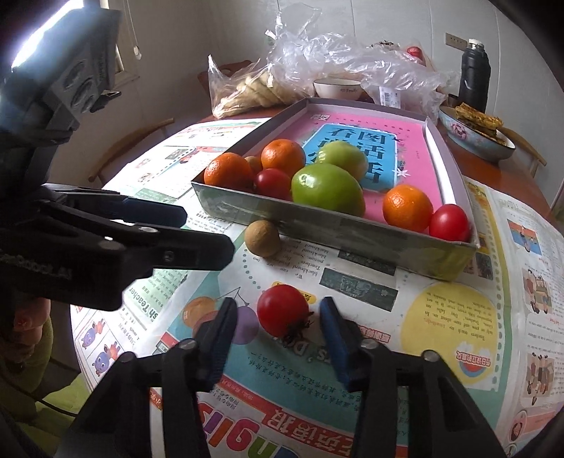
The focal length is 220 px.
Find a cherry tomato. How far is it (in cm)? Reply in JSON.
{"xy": [449, 223], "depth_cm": 10.5}
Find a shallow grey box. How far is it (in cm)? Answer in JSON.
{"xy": [420, 253], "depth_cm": 11.4}
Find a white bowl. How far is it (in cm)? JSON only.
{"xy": [328, 88], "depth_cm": 36.0}
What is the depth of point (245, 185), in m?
0.17
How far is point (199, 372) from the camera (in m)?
0.07
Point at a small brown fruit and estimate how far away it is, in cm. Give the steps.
Pixel: (261, 234)
Endpoints: (256, 221), (268, 256)
Size in pixels = sqrt((268 - 256)^2 + (256 - 221)^2) = 37 px
Real size ≈ 2.6 cm
Depth = focal length * real size / size in pixels = 220 * 2.6 / 37 = 15.5 cm
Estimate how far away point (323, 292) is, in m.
0.13
